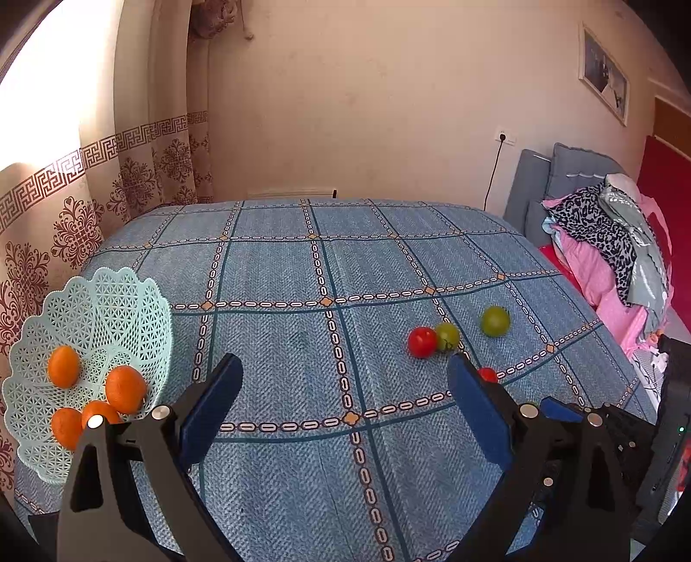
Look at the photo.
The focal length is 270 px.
I'm curious how wide the red tomato seen at (423, 338) is.
[1] 0.5 in
[2] 2.0 in
[3] 1.0 in
[4] 3.8 in
[3] 1.0 in
Give the 3D distance separating the green tomato seen at (447, 332) and the blue checked cloth seen at (344, 451).
[1] 5.6 in
[2] 11.9 in
[3] 25.2 in
[4] 53.4 in
[1] 5.6 in
